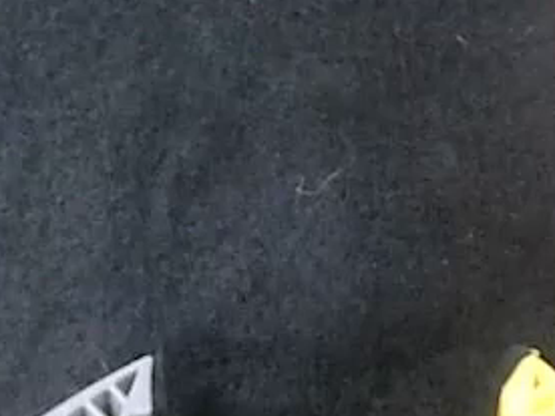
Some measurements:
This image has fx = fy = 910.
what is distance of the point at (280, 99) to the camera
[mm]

141 mm

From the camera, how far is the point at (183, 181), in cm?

14.0 cm

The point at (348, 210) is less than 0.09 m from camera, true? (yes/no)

No

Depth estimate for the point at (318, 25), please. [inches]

5.6 in

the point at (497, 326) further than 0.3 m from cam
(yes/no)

No

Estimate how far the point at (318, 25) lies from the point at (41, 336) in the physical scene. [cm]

6.4 cm

